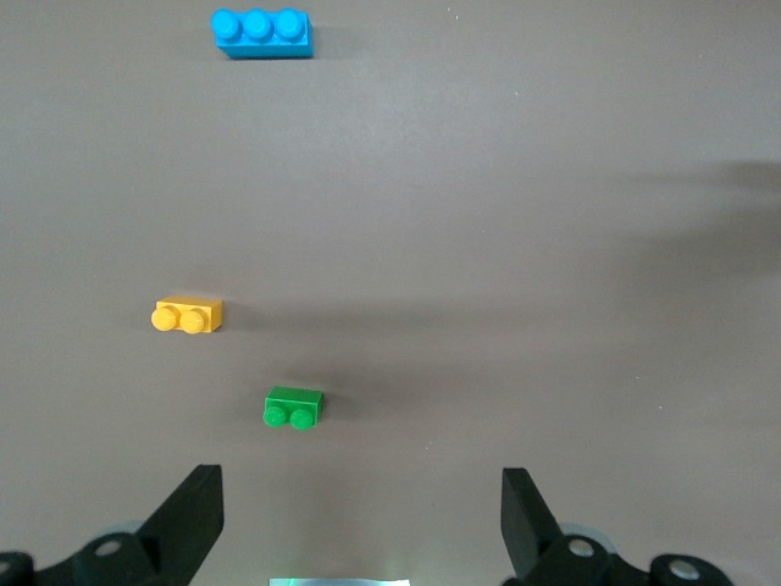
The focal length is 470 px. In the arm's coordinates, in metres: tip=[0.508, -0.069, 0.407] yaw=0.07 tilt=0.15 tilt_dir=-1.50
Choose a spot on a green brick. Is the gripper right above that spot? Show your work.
Green brick: pixel (294, 408)
Spot straight below the gripper: (385, 270)
Offset right in the picture ≈ -0.111 m
Offset up in the picture ≈ -0.158 m
Picture right, in the arm's axes = (cos(yaw), sin(yaw)) = (cos(0.07), sin(0.07)) = (0.998, 0.070)
Picture up, in the arm's axes = (-sin(yaw), cos(yaw)) = (-0.070, 0.998)
Move = offset right · picture right + offset up · picture up = -0.111 · (0.998, 0.070) + (-0.158) · (-0.070, 0.998) = (-0.100, -0.165) m
Goal = tip + move = (0.508, -0.069) + (-0.100, -0.165) = (0.408, -0.234) m
Length of the move = √((-0.100)² + (-0.165)²) = 0.193 m
Lined up (within 0.02 m)? 0.193 ≥ 0.02, so no
